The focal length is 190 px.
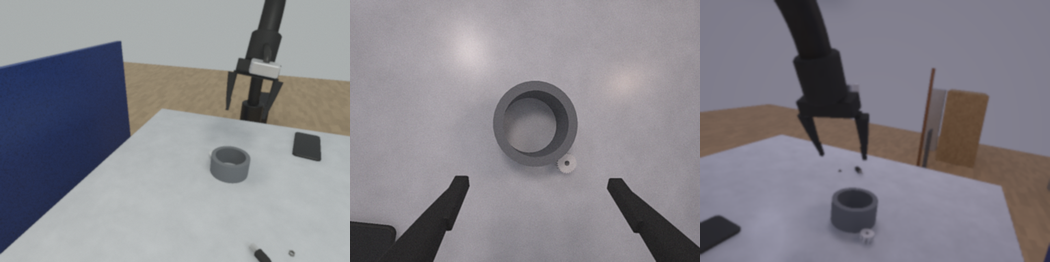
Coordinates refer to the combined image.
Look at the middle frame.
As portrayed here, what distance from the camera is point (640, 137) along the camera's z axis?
0.283 meters

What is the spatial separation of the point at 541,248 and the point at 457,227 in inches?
4.64

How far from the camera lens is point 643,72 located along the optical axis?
284mm

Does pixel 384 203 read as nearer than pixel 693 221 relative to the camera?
Yes

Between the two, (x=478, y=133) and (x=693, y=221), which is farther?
(x=693, y=221)

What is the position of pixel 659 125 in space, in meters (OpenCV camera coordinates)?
(0.207, -0.009, 0.287)

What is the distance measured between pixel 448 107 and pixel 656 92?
1.003ft

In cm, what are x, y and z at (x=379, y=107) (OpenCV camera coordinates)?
(-18.1, -3.0, 23.4)

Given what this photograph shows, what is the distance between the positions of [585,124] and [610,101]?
0.171 ft

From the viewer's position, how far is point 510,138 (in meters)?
0.256

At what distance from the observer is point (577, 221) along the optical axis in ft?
0.881

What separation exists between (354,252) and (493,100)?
0.810 ft

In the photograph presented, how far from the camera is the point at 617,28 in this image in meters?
0.278

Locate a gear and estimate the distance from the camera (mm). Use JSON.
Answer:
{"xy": [568, 164], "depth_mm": 256}

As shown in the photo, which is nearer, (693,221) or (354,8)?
(354,8)

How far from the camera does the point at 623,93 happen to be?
279 millimetres

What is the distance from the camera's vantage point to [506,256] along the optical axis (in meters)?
0.255

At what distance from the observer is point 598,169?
0.273 metres
